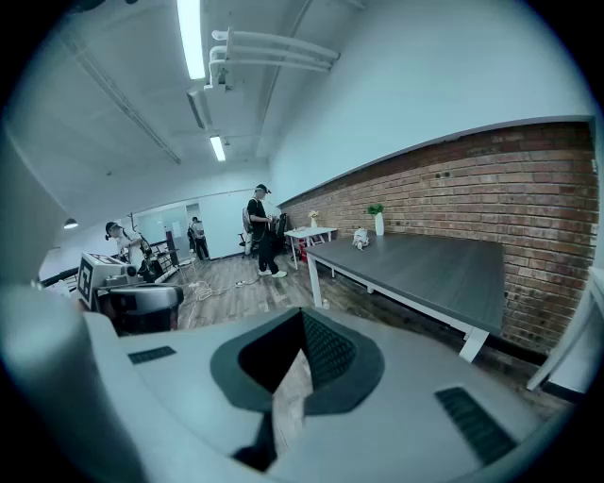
Operator: How far does the camera sit from the surface at (376, 241)? Use meters. Number only.
Robot: 1.04
Operator: Which is the more faraway one, the surface at (366, 174) or the surface at (334, 277)?
Robot: surface at (334, 277)
Operator: More than 2 m between the camera and the surface at (308, 303)?
Robot: No
Operator: Order the surface at (204, 194) and the surface at (298, 160) by distance to the camera: which is closest?
Robot: surface at (298, 160)
Operator: Tell me the distance from the viewpoint to the surface at (375, 178). Use meters. Number only.
Robot: 1.29
Operator: Taking depth into account, what's the distance between the surface at (375, 178) and the surface at (334, 277)? Use meters. Number only.
Robot: 1.51
